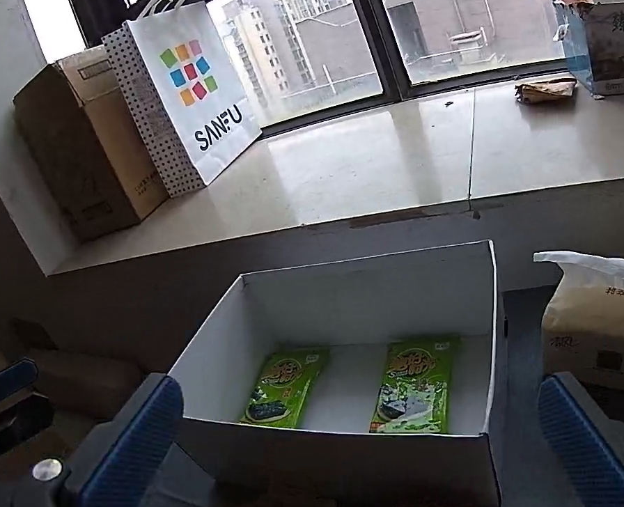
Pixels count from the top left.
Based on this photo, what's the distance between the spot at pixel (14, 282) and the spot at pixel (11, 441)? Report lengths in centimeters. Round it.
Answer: 106
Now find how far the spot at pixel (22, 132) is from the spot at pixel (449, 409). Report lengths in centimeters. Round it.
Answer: 103
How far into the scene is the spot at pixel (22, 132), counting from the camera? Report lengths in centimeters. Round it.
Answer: 82
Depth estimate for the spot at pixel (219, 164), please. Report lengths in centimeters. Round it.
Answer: 93
